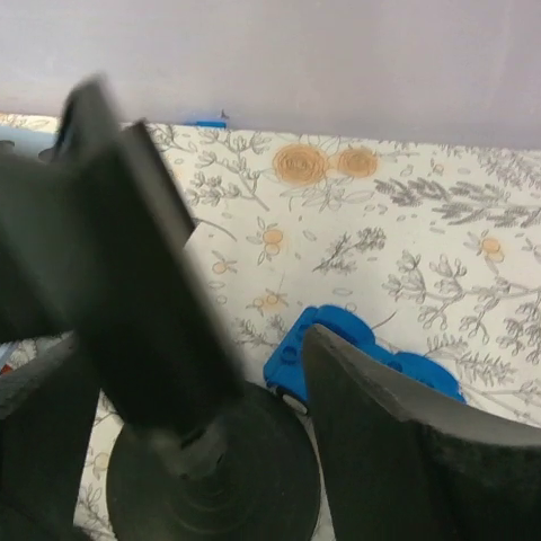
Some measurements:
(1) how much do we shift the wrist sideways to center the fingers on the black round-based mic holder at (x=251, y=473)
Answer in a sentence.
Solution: The sideways correction needed to align the end effector with the black round-based mic holder at (x=251, y=473) is 1.0 inches to the right.
